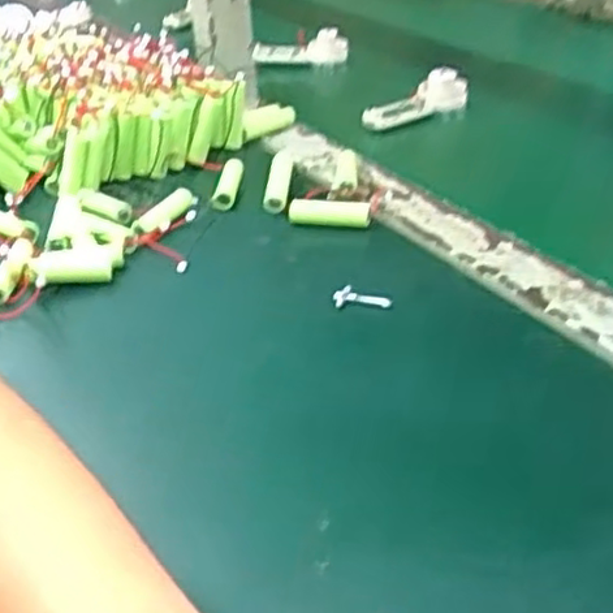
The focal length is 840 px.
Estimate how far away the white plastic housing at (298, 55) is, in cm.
84.1
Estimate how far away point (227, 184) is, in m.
0.57
